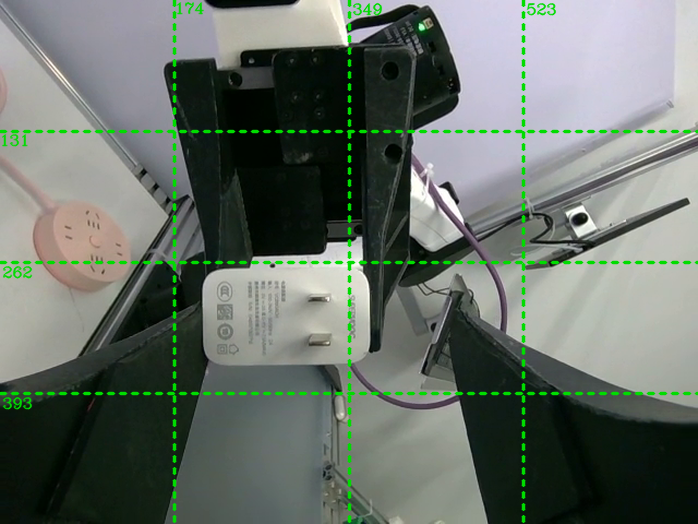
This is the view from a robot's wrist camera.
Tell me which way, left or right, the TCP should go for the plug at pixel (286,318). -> left
